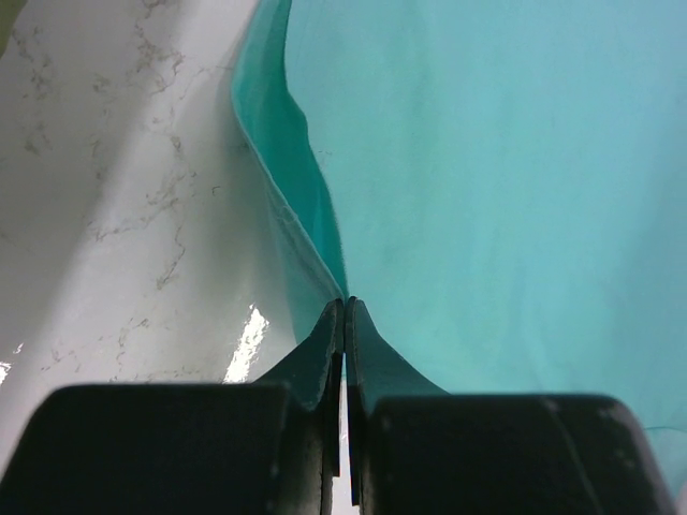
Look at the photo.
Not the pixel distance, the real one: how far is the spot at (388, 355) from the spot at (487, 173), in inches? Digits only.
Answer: 7
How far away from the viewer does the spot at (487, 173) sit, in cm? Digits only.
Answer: 25
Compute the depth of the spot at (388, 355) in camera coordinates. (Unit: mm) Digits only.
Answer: 95
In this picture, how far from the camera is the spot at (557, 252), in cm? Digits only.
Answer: 29
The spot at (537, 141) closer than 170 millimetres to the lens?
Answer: no
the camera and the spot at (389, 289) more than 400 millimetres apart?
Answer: no
